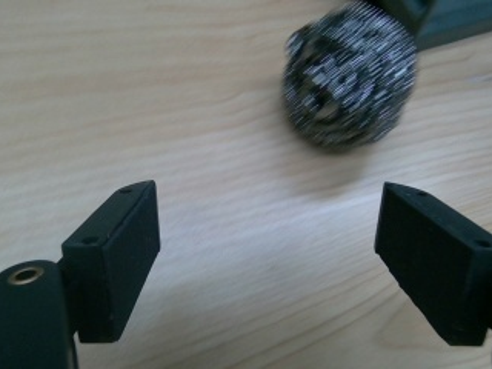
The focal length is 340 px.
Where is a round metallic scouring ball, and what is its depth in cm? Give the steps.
Position in the image: (352, 51)
Opposite edges: (285, 75), (414, 75)
Span in pixels = 414 - 285 = 129 px
Actual span ≈ 5.2 cm
Depth = focal length × actual span / span in pixels = 340 × 5.2 / 129 = 13.7 cm
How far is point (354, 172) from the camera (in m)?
0.157
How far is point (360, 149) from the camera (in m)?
0.165
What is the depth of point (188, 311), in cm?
12.0
